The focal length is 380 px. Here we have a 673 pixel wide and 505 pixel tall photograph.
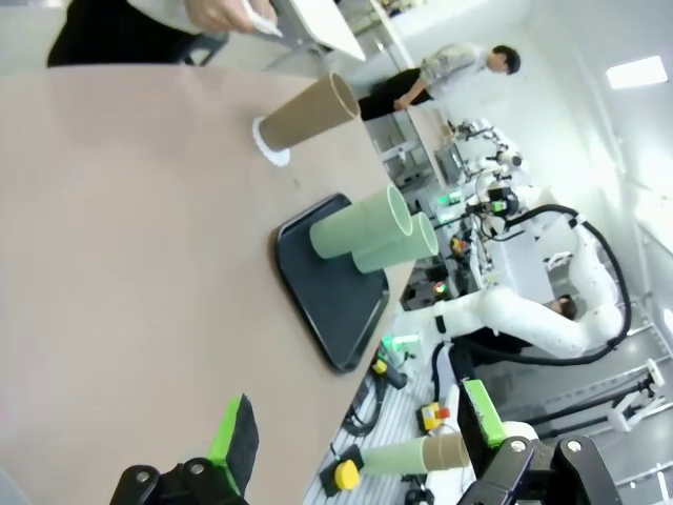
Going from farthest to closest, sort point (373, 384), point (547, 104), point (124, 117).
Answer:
1. point (547, 104)
2. point (373, 384)
3. point (124, 117)

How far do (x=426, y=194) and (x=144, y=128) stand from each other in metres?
2.268

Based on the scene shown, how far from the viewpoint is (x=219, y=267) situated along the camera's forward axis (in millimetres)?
455

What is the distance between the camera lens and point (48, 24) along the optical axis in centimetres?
108.9

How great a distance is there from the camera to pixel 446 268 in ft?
8.509

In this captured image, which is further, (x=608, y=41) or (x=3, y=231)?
(x=608, y=41)

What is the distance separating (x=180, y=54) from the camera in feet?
2.343

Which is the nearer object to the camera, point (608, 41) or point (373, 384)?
point (373, 384)

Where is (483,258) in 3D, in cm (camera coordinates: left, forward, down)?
(-107.4, 264.4, -0.5)

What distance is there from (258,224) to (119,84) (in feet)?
0.910

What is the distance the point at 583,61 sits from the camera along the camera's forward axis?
3023 mm

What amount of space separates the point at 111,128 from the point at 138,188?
0.260 ft

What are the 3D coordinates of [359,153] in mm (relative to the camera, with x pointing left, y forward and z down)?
(-66, 1027, -290)

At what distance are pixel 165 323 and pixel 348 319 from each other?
376mm

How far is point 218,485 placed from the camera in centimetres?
8.3

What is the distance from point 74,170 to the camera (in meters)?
0.311

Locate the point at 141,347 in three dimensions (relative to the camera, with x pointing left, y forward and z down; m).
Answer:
(0.184, 0.327, 0.084)

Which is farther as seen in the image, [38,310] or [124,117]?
[124,117]

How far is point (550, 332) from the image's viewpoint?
0.927 metres

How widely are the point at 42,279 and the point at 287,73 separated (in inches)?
120.80

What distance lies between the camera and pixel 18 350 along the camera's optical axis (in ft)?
0.725

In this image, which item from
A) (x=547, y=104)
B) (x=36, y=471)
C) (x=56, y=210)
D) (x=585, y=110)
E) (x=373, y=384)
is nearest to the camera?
(x=36, y=471)

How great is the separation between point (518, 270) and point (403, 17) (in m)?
2.864
